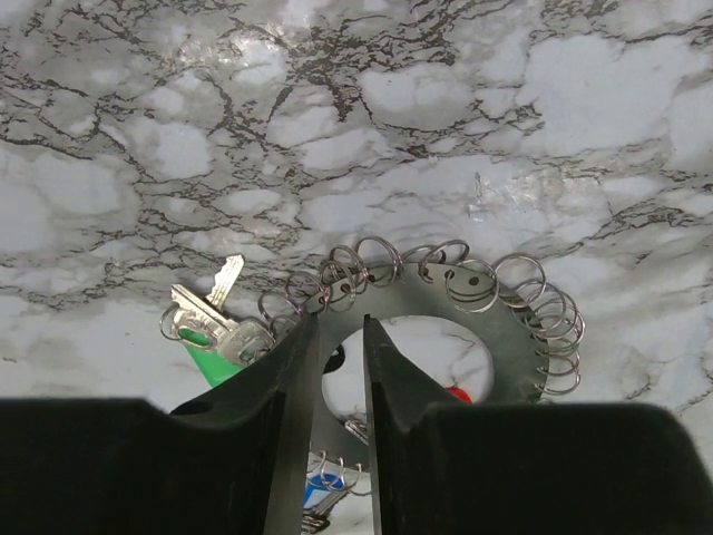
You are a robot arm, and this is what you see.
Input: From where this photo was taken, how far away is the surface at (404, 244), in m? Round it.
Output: 0.19 m
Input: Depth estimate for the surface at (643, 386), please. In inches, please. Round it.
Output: 9 in
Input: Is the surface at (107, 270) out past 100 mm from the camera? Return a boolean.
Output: true
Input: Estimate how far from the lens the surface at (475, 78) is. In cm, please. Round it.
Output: 15 cm
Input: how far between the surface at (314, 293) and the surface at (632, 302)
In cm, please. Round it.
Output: 15 cm
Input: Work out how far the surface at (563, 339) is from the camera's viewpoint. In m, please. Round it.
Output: 0.21 m
